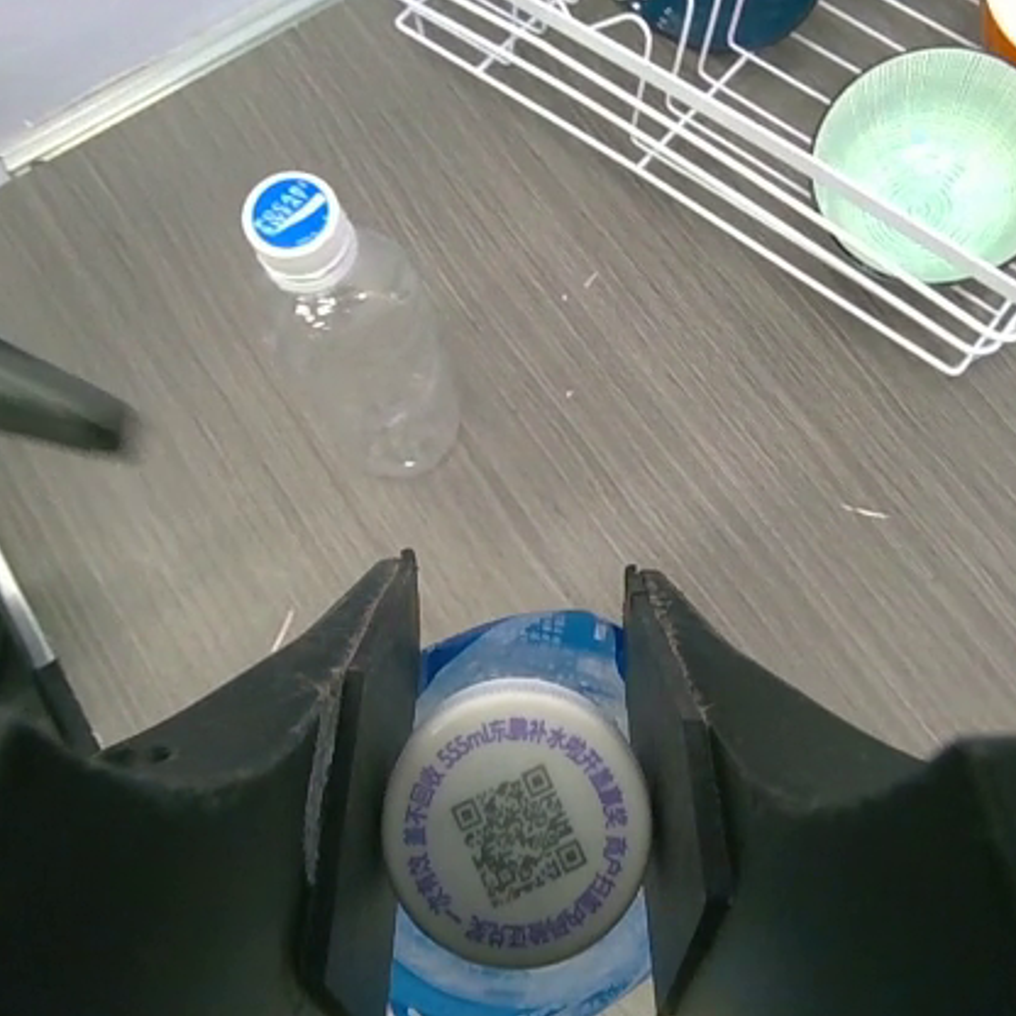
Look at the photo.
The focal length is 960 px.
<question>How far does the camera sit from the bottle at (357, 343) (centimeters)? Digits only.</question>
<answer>33.6</answer>
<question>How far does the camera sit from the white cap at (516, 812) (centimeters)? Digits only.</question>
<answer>10.1</answer>
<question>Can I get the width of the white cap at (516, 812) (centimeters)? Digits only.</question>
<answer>2.8</answer>
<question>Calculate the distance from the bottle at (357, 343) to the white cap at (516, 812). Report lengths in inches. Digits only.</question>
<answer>10.1</answer>
